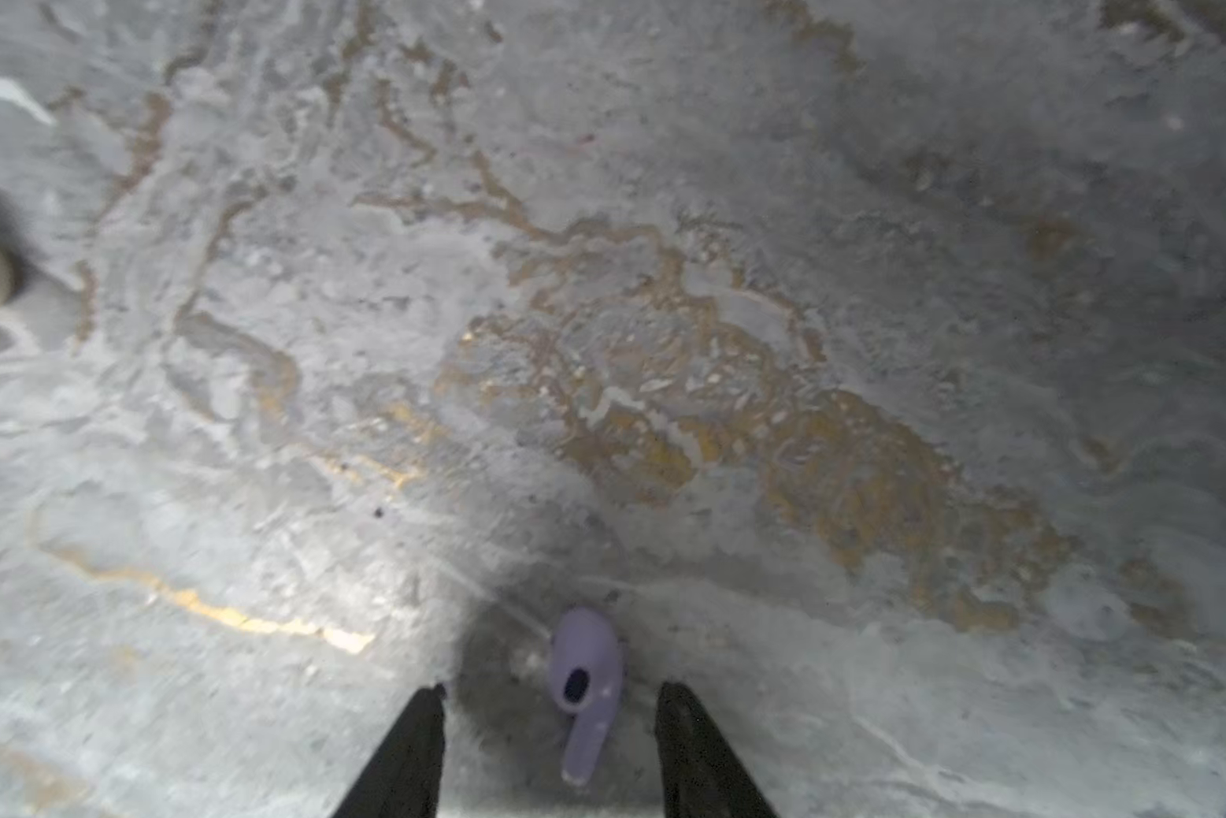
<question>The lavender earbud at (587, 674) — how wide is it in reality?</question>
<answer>0.013 m</answer>
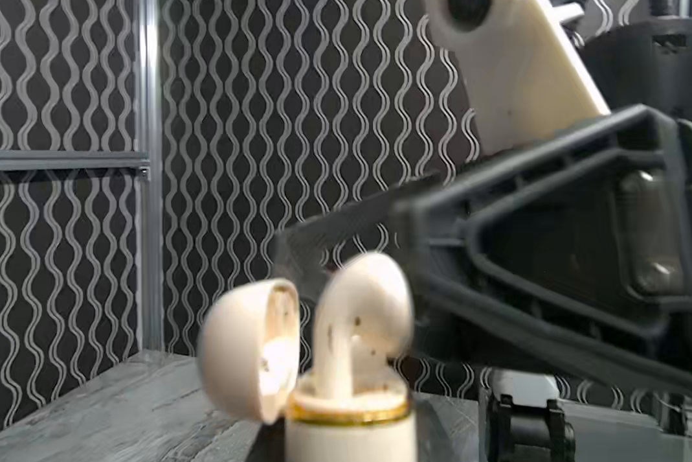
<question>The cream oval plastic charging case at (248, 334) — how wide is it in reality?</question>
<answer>0.018 m</answer>
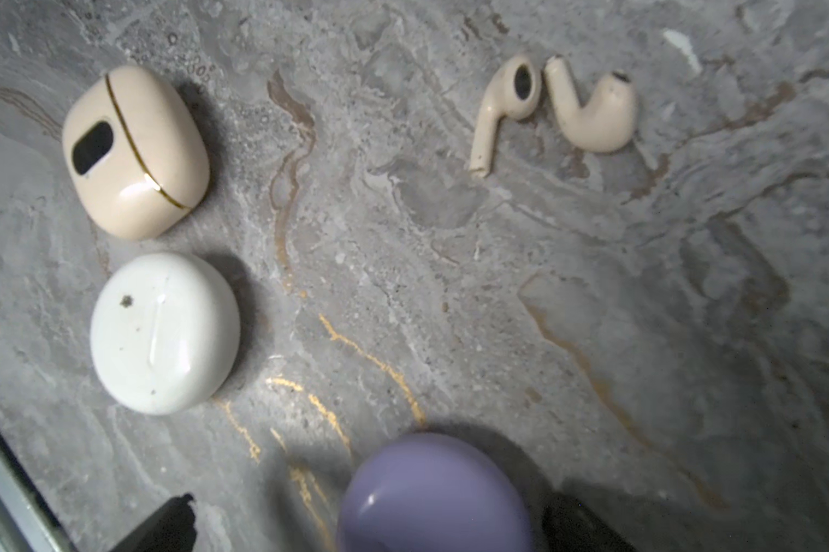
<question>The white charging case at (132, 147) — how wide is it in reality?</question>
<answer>0.044 m</answer>
